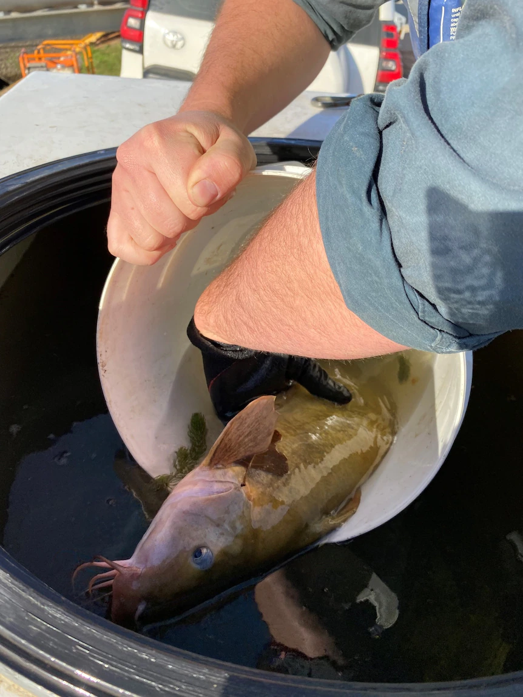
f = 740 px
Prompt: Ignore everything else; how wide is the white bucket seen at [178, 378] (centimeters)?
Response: 30

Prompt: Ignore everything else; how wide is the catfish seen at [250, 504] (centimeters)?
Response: 9

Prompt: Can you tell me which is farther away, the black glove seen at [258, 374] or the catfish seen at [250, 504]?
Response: black glove

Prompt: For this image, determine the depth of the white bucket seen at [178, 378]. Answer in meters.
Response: 0.63

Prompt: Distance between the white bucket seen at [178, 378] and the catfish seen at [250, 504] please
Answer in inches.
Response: 6

